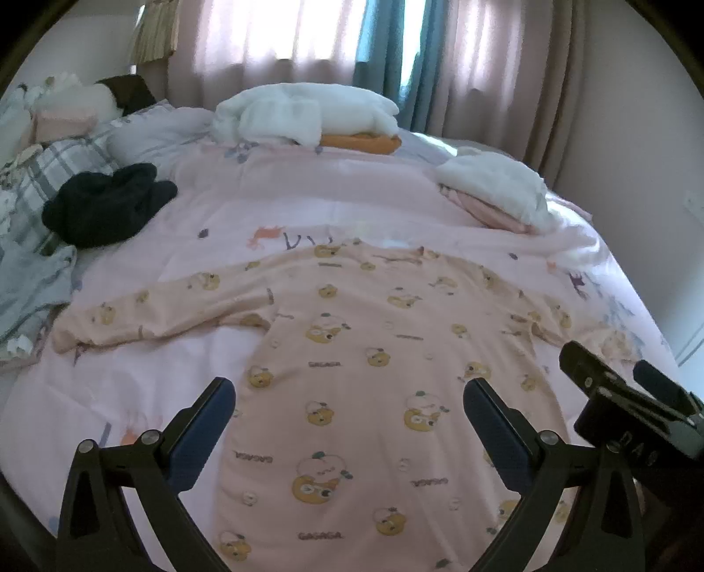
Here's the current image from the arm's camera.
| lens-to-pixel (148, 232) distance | 41.0 centimeters. |
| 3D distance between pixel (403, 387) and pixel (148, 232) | 52.4 centimeters. |
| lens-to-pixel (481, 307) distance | 34.2 centimeters. |
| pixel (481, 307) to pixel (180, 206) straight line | 61.7 centimeters. |
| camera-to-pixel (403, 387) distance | 24.3 centimeters. |
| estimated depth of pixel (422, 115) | 104.4 centimeters. |
